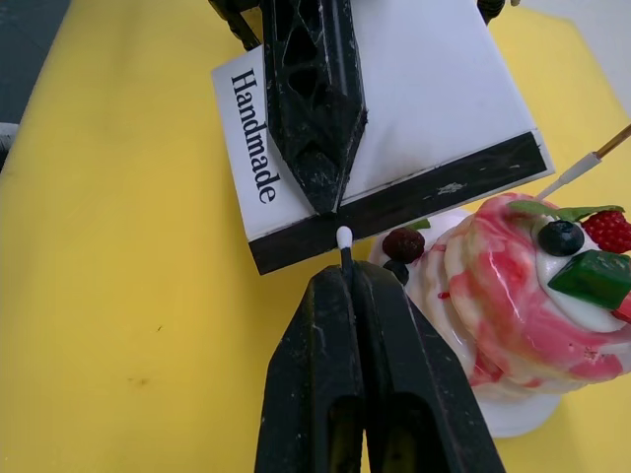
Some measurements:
I need to know if the matchbox near (x=376, y=128) is closer than 270 mm to the camera. yep
I want to know how far the match near (x=344, y=244) is from the spot at (x=507, y=136). [mm] approx. 53 mm
From where this photo was taken, how far away is the match near (x=344, y=244), in mm? approx. 106 mm
Is the spot at (x=507, y=136) nearer the camera than the spot at (x=520, y=330), or is it the reverse? the spot at (x=507, y=136)
For my depth test, please say which of the spot at (x=158, y=239) and the spot at (x=444, y=208) is the farther object. the spot at (x=158, y=239)
How far does the spot at (x=60, y=36) lie from the point of view of this shot, in mm? approx. 214 mm
